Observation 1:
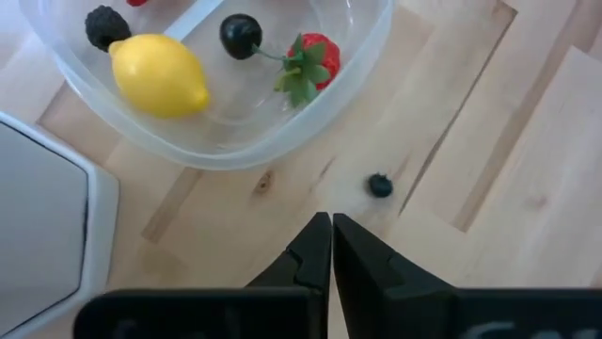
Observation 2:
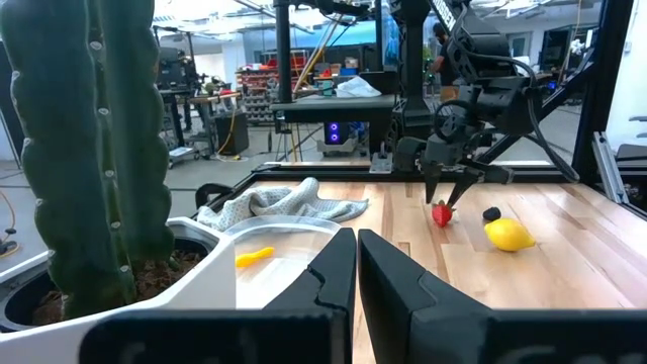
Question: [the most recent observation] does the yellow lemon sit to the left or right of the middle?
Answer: right

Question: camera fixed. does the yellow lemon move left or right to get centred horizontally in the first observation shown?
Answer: right

